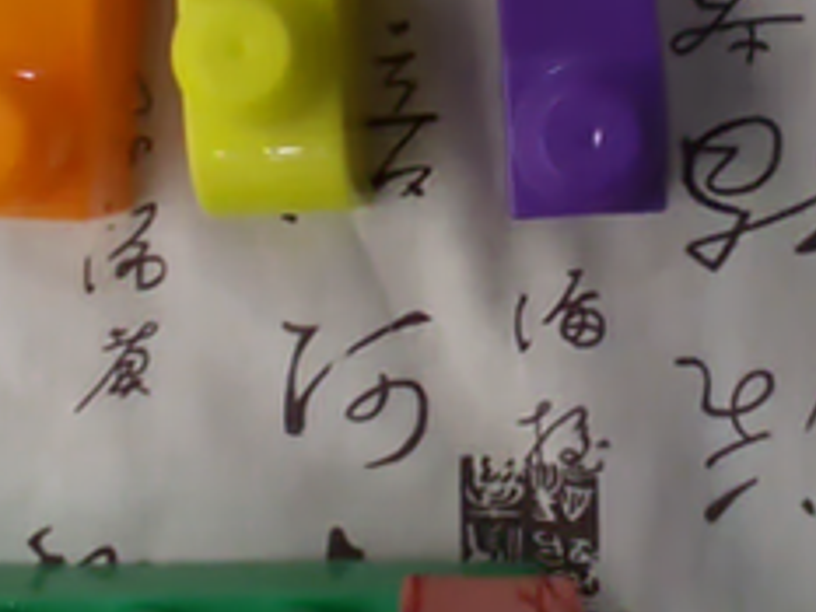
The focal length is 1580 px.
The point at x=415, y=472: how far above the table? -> about 0.0 in
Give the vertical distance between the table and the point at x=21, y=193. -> about 1.9 in
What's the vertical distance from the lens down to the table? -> about 13.1 in
